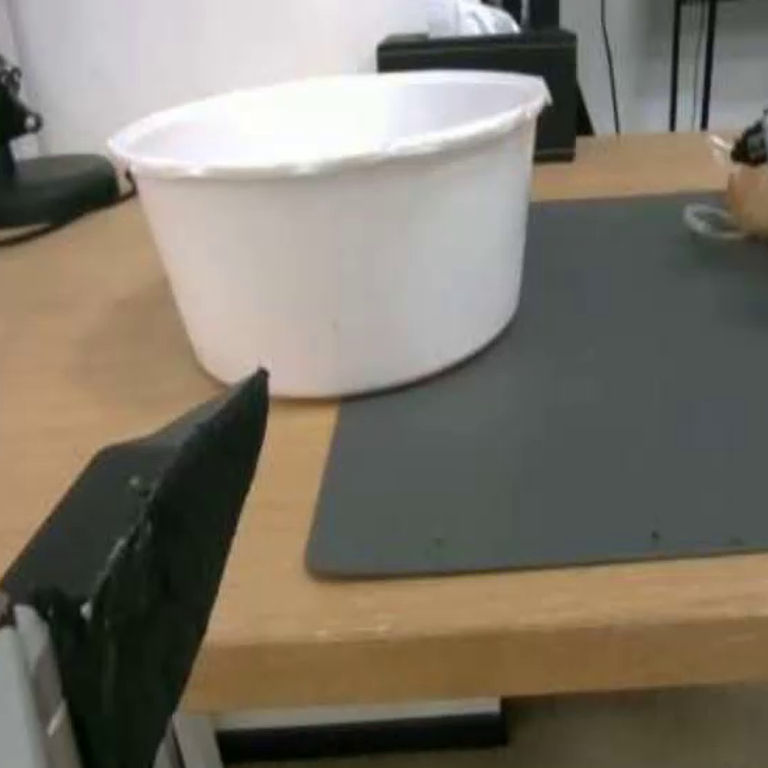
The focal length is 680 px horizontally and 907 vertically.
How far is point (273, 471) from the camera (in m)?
0.284
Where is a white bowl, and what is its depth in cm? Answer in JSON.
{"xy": [349, 215], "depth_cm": 28.1}
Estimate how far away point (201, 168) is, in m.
0.272
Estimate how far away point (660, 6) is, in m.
2.795
